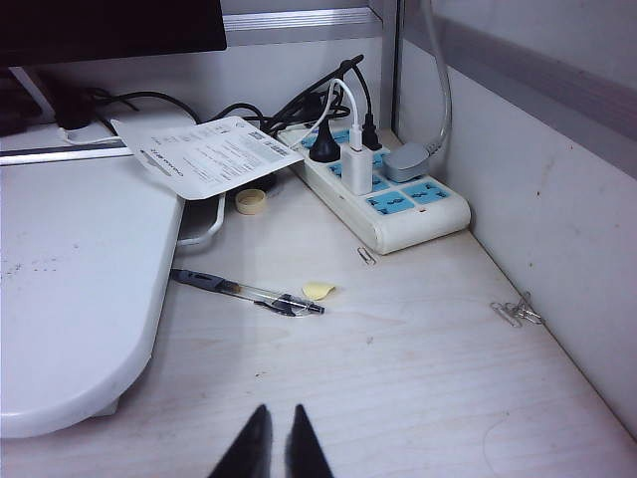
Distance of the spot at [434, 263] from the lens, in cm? 38.7
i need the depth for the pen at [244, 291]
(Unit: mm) 362
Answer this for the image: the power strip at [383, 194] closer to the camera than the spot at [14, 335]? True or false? False.
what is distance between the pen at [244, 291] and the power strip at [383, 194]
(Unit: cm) 15.5
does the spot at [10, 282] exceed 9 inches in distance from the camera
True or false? True.
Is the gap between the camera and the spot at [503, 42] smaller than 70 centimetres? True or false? True.
